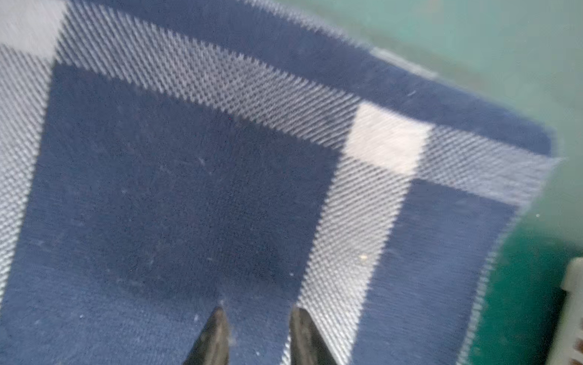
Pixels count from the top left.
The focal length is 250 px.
Say which is nearer to the lens: the point at (469,141) or the point at (63,61). Answer: The point at (63,61).
Which is more close to camera, the point at (292,345) or the point at (378,193)? Answer: The point at (292,345).
Tell me the distance from the viewpoint to the point at (239,252). Answer: 4.1 inches.
the depth at the point at (250,141)? Answer: 4.0 inches.
Taking depth into account, what's the distance between the point at (378,193) and the point at (239,252)? Answer: 2.5 inches.
distance the point at (469,141) and the point at (79,16) Answer: 6.3 inches.
Can you tell how far the point at (79,16) is from the camera? Answer: 3.3 inches.
What distance separates the point at (63,61) from the point at (250,141)? Answer: 2.9 inches.
